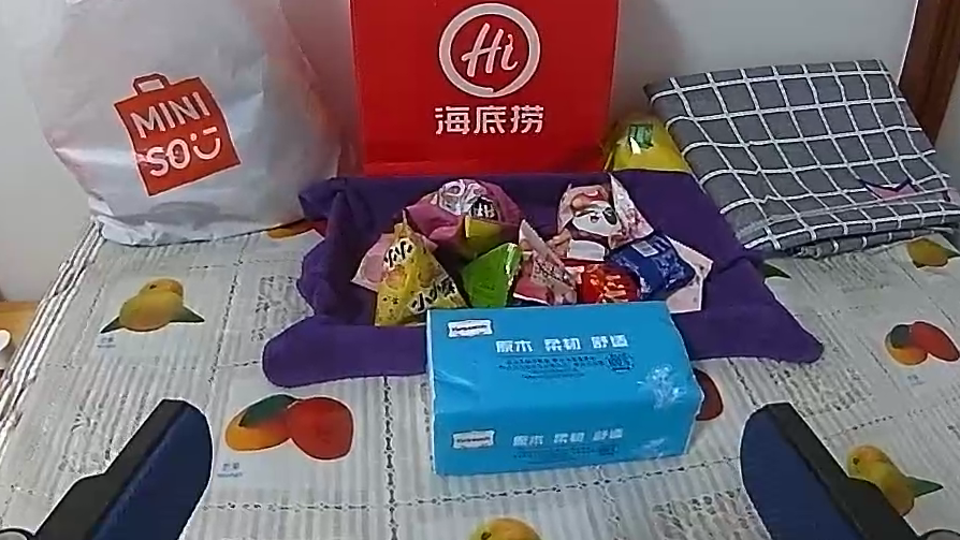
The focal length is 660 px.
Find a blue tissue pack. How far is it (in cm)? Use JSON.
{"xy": [558, 390], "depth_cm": 35.2}
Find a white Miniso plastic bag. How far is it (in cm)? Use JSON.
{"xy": [166, 78], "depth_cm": 47.1}
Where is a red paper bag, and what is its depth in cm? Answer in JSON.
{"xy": [485, 46], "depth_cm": 53.7}
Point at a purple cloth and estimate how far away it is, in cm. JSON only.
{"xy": [328, 358], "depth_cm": 42.2}
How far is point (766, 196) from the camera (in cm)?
57.2
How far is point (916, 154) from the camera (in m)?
0.65
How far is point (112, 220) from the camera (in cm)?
55.0
